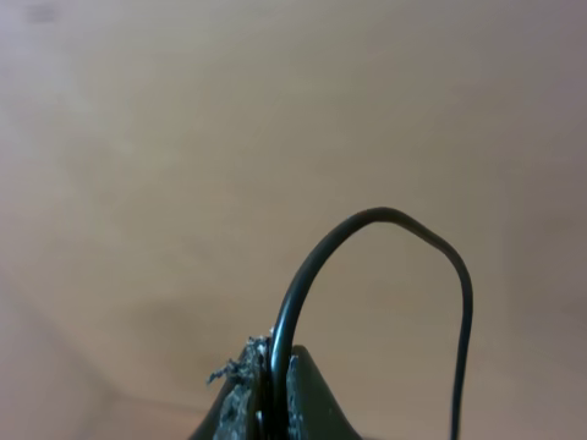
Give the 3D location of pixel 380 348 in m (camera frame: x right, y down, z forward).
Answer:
(0.072, 0.106, 0.329)

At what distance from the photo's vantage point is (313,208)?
269mm

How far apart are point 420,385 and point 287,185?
0.207 m

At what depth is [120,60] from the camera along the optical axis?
0.898 feet

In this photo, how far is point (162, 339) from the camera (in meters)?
0.606

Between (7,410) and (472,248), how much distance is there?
117.0cm

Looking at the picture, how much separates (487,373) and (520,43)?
0.743ft

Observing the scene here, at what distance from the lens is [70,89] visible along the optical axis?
0.326 meters

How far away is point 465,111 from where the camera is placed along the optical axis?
183mm

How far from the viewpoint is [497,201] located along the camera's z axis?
202 mm

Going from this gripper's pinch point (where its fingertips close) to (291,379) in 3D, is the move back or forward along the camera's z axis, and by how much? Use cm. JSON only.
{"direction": "back", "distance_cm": 2.1}

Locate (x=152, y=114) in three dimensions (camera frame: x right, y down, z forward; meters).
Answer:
(-0.106, -0.079, 0.294)

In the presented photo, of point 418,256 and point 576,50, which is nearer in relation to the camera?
point 576,50

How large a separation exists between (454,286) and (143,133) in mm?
256

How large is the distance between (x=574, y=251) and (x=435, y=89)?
108mm

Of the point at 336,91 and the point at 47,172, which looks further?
the point at 47,172

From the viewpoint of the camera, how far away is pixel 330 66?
20.0cm

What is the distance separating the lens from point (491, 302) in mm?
244

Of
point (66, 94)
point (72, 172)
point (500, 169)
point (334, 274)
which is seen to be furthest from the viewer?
point (72, 172)

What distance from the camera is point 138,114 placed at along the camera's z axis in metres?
0.302

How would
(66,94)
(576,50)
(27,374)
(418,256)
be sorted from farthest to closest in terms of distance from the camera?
(27,374) → (66,94) → (418,256) → (576,50)

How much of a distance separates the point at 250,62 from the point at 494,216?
15.7cm

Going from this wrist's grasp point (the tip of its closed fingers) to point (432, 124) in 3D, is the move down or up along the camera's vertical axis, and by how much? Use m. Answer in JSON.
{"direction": "up", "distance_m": 0.081}

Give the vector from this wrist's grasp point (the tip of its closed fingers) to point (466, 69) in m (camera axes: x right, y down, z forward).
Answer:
(0.077, -0.100, 0.076)

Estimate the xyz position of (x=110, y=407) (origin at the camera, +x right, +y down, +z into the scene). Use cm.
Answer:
(-48.6, 49.9, 103.9)

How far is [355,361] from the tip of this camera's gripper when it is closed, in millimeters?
284

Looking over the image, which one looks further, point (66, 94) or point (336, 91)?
point (66, 94)
